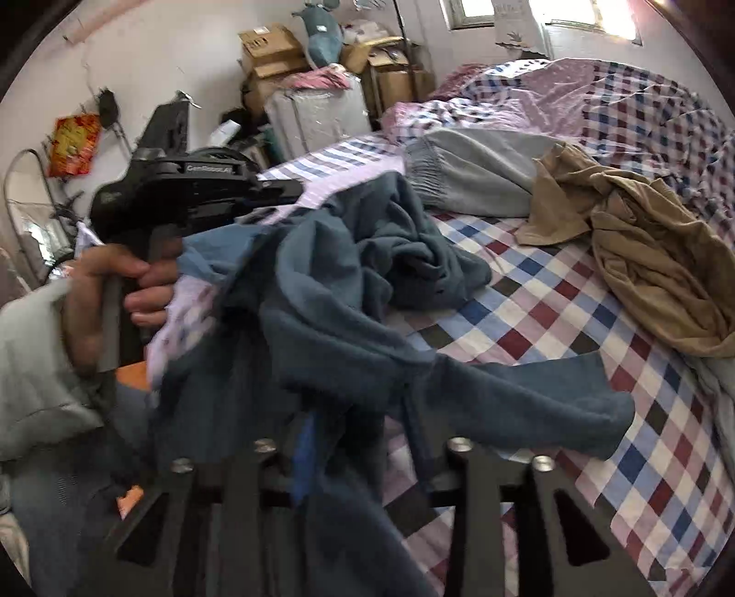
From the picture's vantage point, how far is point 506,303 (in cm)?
24.0

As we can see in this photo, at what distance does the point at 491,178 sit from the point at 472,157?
51 mm

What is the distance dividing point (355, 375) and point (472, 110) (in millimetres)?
742

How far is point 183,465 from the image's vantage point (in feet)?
0.206

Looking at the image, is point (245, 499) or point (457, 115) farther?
point (457, 115)

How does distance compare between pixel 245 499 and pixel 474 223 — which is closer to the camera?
pixel 245 499

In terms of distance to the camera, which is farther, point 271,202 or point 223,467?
point 271,202

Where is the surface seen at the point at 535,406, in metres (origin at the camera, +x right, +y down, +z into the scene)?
(0.108, 0.055, 0.148)

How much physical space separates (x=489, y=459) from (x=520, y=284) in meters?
0.231

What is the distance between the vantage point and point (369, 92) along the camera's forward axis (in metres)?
1.086

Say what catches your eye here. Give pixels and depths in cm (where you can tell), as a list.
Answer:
- checked bedsheet (574, 322): 20.4 cm
- grey garment (469, 179): 34.8 cm
- tan garment (653, 257)

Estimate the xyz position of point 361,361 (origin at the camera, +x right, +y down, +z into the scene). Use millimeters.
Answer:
(-1, 17, 114)

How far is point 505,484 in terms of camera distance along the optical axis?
0.200 ft

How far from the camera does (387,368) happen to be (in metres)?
0.114

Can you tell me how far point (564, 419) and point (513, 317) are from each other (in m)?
0.109

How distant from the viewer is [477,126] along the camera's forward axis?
478mm

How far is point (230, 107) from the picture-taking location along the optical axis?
131.1cm

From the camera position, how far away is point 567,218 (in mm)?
268
